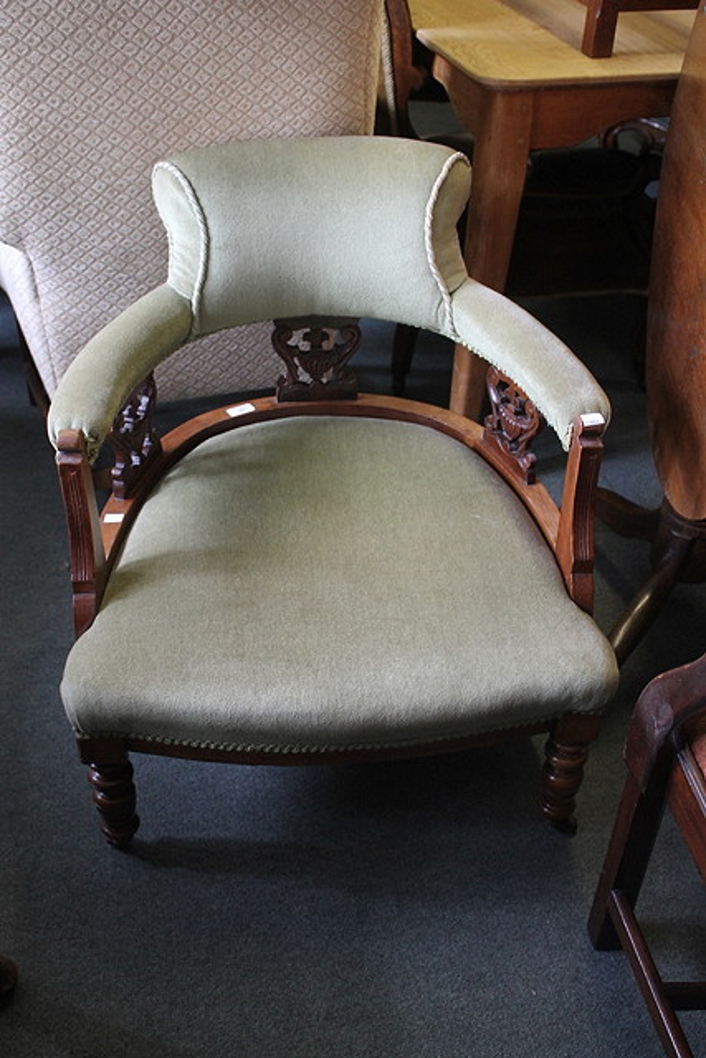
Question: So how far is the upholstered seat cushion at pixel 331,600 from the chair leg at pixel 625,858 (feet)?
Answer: I get 1.4 ft.

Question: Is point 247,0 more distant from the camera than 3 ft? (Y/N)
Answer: Y

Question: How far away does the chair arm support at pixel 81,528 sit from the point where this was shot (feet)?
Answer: Depth: 5.7 ft.

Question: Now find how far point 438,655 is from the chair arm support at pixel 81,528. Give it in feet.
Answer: About 1.3 ft.

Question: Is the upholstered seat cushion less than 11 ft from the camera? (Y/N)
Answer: Y

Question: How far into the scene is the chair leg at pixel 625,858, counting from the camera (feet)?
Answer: Somewhere near 5.7 ft.

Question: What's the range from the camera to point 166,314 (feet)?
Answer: Looks like 6.2 ft.

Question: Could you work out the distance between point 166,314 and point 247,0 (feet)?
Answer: It comes to 1.3 ft.

